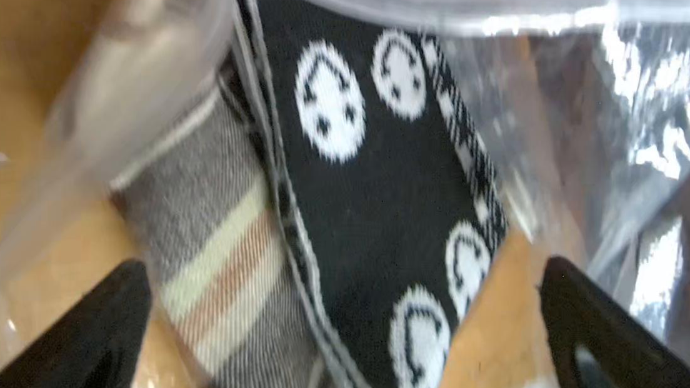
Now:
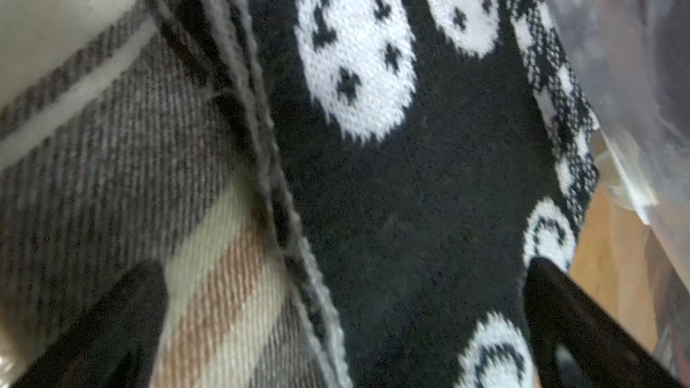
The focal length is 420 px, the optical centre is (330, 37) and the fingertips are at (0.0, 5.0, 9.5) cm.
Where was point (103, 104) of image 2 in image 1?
[200, 127]
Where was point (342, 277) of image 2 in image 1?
[319, 240]
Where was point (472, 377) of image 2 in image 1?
[399, 321]
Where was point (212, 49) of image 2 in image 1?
[245, 105]
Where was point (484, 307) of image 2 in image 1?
[413, 280]
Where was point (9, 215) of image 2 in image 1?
[157, 179]
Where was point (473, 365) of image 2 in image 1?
[403, 312]
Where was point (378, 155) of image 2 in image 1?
[341, 170]
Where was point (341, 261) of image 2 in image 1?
[318, 230]
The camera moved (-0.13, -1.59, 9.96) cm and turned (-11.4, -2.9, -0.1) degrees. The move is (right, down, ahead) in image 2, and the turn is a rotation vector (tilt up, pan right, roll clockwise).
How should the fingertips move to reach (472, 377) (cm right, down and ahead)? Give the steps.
Same point in image 1: (399, 321)
Lens distortion: small
Corrected for the turn = (399, 321) rotated by (11.4, 2.9, 0.1) degrees = (412, 214)
Disparity in y = 214 - 377 = -163 px
Pixels from centre = 214 - 37 = 177 px
Depth = (focal length · move down - pixels from centre · move ahead) / disparity = (420 · (-1.59) - 177 · 9.96) / (-163) = (-667.8 - 1762.92) / (-163) = -2430.72 / (-163) = 14.9 cm
Right of the camera ≈ 5.0 cm
Down from the camera ≈ 11.3 cm
From the fingertips = (right, down, depth) - fingertips = (5.0, 11.3, 14.9) - (0.0, 5.0, 9.5) = (5.0, 6.3, 5.4) cm
Between the fingers? no
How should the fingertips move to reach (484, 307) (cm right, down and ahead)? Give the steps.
Same point in image 1: (413, 280)
Lens distortion: small
Corrected for the turn = (413, 280) rotated by (11.4, 2.9, 0.1) degrees = (427, 181)
Disparity in y = 181 - 307 = -126 px
Pixels from centre = 181 - 37 = 144 px
Depth = (focal length · move down - pixels from centre · move ahead) / disparity = (420 · (-1.59) - 144 · 9.96) / (-126) = (-667.8 - 1434.24) / (-126) = -2102.04 / (-126) = 16.7 cm
Right of the camera ≈ 6.1 cm
Down from the camera ≈ 10.0 cm
From the fingertips = (right, down, depth) - fingertips = (6.1, 10.0, 16.7) - (0.0, 5.0, 9.5) = (6.1, 5.0, 7.2) cm
Between the fingers? no
